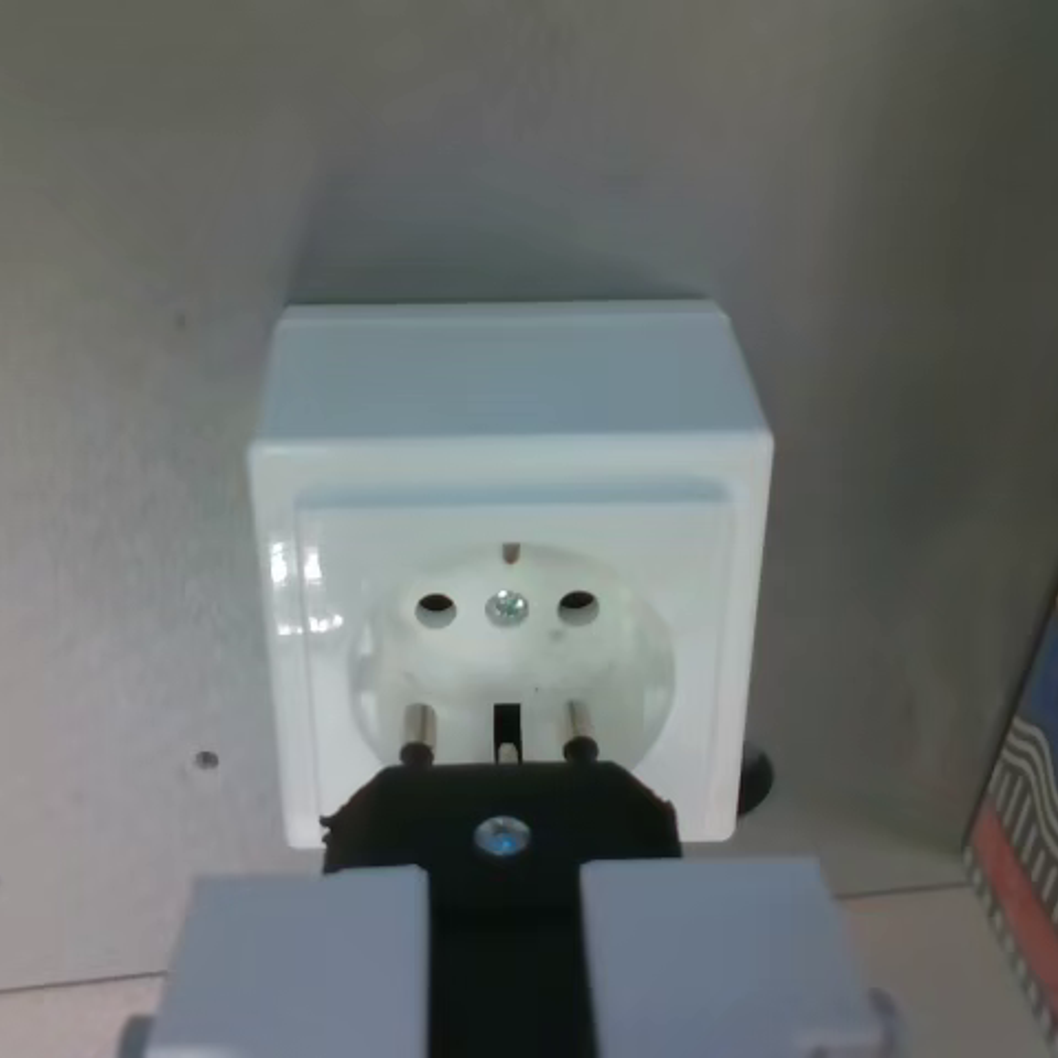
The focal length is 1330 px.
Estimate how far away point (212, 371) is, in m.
0.196
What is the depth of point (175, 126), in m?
0.179
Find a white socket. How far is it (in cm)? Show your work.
Location: (508, 497)
Opposite edges: (265, 577), (758, 569)
Span in pixels = √((758 − 265)² + (577 − 569)²) = 493 px
True span ≈ 5.8 cm
Depth = focal length × true span / span in pixels = 1330 × 5.8 / 493 = 15.6 cm
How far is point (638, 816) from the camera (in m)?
0.117
